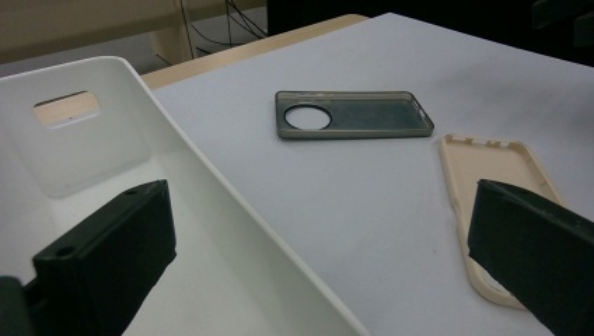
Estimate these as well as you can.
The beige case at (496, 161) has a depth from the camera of 295 mm.
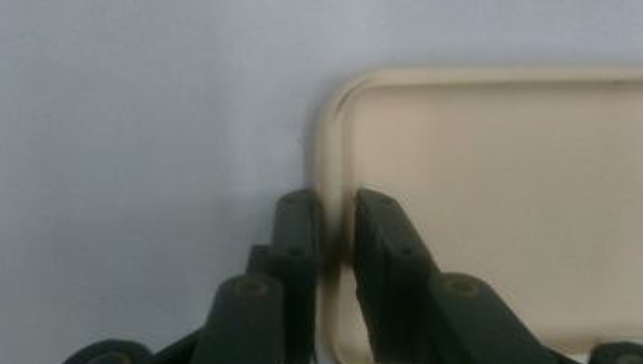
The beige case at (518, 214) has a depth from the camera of 121 mm.
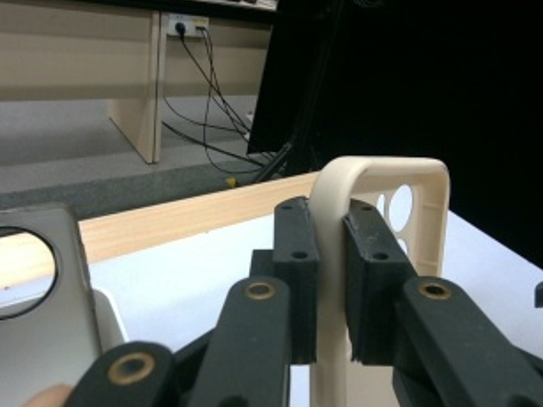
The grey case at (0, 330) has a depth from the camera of 221 mm.
